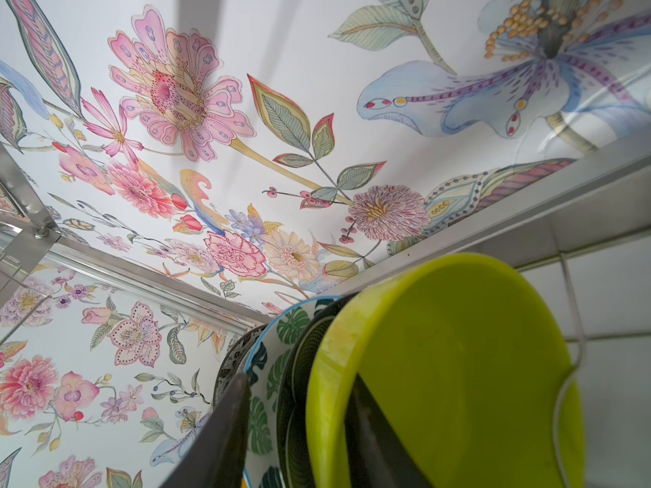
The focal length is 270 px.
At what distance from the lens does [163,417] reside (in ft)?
2.404

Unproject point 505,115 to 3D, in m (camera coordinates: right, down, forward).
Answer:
(0.133, -0.091, 0.220)

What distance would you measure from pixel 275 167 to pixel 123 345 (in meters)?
0.765

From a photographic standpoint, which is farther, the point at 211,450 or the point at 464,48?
the point at 464,48

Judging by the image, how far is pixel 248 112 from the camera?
0.255 meters

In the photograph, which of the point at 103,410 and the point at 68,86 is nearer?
the point at 68,86

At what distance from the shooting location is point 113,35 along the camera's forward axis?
0.694ft

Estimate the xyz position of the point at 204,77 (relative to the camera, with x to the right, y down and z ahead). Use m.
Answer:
(-0.111, -0.143, 0.232)

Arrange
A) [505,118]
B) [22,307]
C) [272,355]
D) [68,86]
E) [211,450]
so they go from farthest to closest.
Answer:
[22,307] > [68,86] > [505,118] > [272,355] > [211,450]

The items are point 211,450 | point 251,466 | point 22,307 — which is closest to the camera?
point 211,450

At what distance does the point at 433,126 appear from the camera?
237 mm

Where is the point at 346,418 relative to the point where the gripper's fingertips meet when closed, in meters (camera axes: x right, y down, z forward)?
(0.019, 0.002, -0.011)

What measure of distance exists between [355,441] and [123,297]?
3.066 feet

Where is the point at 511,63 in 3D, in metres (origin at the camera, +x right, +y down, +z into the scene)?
(0.121, -0.112, 0.192)

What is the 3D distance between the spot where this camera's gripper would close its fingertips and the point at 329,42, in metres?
0.211

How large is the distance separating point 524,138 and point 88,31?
0.378 meters

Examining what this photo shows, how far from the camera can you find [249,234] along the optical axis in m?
0.438

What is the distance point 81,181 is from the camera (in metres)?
0.412

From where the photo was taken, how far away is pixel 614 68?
18.6 centimetres

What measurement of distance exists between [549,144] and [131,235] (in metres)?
0.672

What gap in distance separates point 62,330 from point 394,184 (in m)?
0.920

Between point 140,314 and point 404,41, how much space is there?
91.4 centimetres

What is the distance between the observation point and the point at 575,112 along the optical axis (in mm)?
207

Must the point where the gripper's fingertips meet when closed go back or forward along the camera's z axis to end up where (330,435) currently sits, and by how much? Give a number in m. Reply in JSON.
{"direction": "back", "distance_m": 0.020}

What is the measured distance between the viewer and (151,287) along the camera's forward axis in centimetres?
78.5

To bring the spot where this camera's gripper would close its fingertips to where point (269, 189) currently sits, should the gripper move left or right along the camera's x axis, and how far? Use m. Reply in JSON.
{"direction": "left", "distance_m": 0.061}
